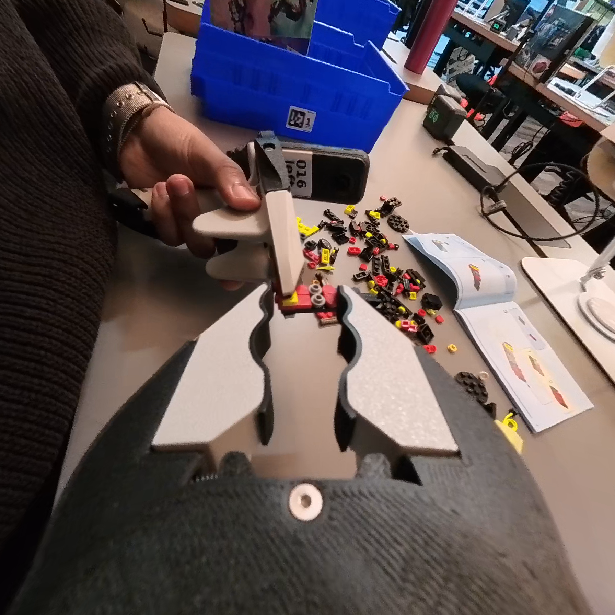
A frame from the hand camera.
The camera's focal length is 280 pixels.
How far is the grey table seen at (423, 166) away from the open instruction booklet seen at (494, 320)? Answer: 346 mm
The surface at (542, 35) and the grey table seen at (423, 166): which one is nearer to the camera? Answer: The grey table seen at (423, 166)
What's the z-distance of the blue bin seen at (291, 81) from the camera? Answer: 370 mm
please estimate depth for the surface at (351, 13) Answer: 656 mm
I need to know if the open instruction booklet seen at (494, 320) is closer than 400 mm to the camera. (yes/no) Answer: Yes
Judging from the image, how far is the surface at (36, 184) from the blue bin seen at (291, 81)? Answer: 333 mm
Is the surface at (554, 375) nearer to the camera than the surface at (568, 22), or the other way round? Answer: The surface at (554, 375)
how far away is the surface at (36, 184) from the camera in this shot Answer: 171 mm
